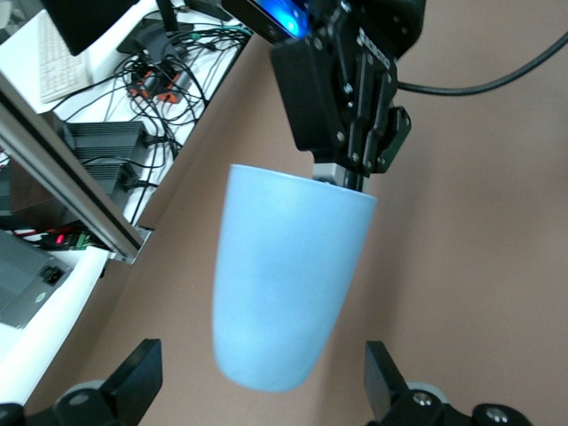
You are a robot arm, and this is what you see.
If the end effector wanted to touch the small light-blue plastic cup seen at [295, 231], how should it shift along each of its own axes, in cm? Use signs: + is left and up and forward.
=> (-1.5, 5.2, 3.3)
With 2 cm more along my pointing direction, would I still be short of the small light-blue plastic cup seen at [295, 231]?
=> yes
